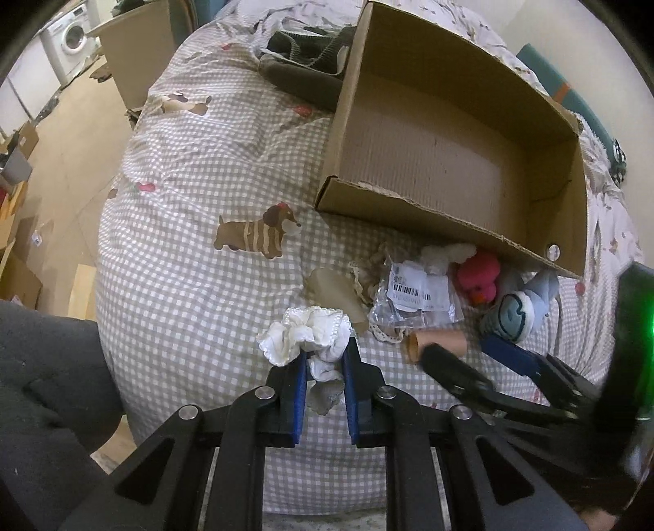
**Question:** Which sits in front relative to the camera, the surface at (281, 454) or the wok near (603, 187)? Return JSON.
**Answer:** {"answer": null}

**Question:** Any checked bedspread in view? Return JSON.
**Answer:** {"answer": true}

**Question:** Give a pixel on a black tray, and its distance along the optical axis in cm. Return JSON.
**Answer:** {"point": null, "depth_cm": null}

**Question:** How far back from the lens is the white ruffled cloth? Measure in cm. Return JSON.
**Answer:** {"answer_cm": 9.9}

